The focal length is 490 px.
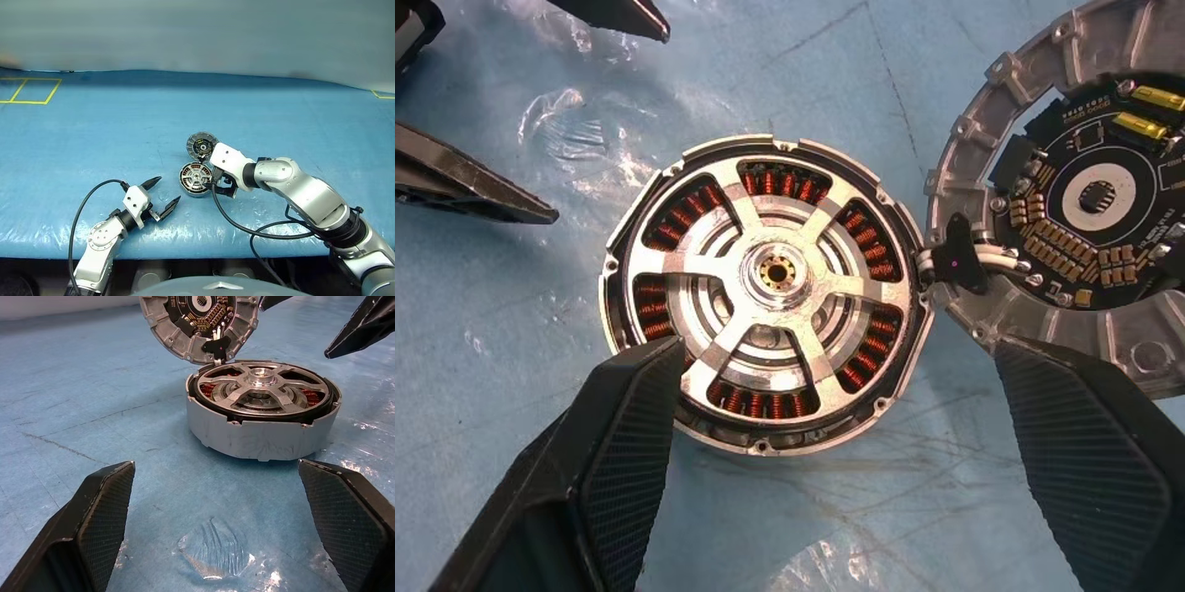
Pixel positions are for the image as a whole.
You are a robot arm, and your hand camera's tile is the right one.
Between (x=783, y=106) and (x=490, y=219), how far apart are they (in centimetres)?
11.3

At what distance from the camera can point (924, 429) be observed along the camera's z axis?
0.166m

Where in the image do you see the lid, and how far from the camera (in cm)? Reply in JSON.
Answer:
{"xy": [1092, 203], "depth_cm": 11.3}

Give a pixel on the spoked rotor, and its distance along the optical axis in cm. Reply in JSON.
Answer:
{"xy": [772, 330], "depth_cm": 13.8}

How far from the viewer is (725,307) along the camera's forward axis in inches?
5.53

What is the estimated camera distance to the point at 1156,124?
4.09 inches

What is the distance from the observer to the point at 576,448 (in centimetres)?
6.3

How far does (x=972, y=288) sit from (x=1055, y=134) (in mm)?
44

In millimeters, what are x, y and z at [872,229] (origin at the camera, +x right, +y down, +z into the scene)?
(28, -23, 157)

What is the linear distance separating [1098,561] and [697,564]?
0.359 ft

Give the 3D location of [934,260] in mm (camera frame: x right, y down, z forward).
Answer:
(44, -12, 143)

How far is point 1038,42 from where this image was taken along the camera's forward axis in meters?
0.124

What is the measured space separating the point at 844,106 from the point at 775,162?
6.5 cm

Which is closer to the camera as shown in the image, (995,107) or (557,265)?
(995,107)

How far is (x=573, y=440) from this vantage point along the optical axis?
0.213 ft

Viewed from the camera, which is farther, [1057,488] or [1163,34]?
[1163,34]

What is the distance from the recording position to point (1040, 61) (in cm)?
12.4

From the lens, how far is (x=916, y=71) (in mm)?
208

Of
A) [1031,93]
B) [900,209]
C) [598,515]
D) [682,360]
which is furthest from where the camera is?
[900,209]
